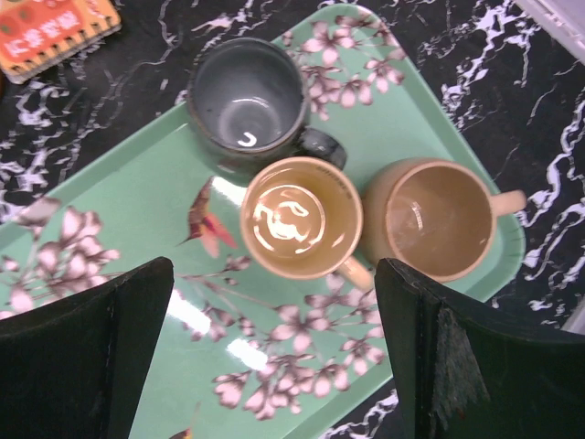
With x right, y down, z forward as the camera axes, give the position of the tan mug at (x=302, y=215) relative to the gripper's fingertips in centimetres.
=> (1.6, -2.4, 17.4)
